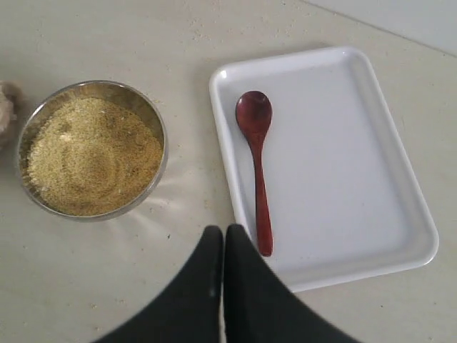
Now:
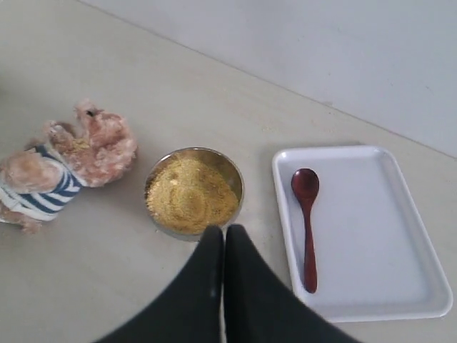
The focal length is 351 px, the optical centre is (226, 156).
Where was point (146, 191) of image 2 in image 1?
[26, 157]
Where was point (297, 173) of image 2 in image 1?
[242, 99]
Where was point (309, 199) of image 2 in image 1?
[259, 133]
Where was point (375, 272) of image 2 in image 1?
[344, 219]
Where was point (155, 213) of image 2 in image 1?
[42, 187]
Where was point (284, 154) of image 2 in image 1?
[225, 73]
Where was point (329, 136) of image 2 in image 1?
[284, 39]
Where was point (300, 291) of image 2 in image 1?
hidden
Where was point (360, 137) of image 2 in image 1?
[324, 36]
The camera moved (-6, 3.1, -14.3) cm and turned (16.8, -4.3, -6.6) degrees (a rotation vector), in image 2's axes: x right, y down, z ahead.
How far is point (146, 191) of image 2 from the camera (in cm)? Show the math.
Match in image 1: (26, 157)
Lens distortion: small
Without the rotation = (26, 157) rotated by (-16.8, 4.3, 6.6) degrees = (49, 239)
Disparity in x = 49 − 146 = -97 px
Pixels from centre = 49 − 226 = -177 px
Depth = (focal length × move right − pixels from centre × move ahead) ÷ disparity = (351 × (-6) − (-177) × (-14.3)) ÷ (-97) = (-2106 − 2531.1) ÷ (-97) = -4637.1 ÷ (-97) = 47.8 cm
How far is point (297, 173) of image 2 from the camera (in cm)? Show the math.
Match in image 1: (242, 99)
Lens distortion: small
Without the rotation = (242, 99) rotated by (-16.8, 4.3, 6.6) degrees = (269, 206)
Disparity in y = 206 − 173 = 33 px
Pixels from centre = 206 − 156 = 50 px
Depth = (focal length × move down − pixels from centre × move ahead) ÷ disparity = (351 × 3.1 − 50 × (-14.3)) ÷ 33 = (1088.1 − (-715)) ÷ 33 = 1803.1 ÷ 33 = 54.6 cm
